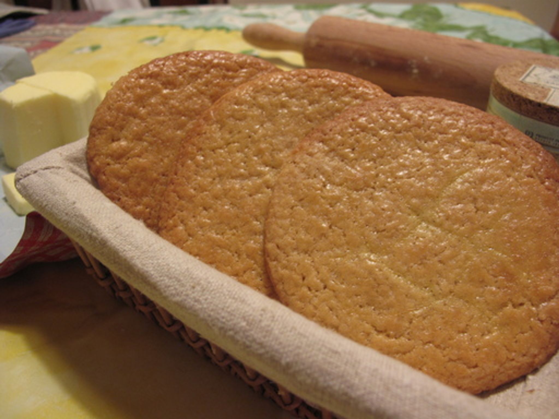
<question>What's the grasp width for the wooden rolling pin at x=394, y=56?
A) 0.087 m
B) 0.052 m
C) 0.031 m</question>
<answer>B)</answer>
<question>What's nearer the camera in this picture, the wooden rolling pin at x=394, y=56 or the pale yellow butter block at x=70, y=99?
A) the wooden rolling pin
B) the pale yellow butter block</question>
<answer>B)</answer>
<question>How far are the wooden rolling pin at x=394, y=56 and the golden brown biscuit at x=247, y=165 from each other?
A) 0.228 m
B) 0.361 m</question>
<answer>A)</answer>
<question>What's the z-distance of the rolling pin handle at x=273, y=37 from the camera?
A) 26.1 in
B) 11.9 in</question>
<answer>A)</answer>
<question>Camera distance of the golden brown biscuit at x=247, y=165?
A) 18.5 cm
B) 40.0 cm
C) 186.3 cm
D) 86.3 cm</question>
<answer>B)</answer>
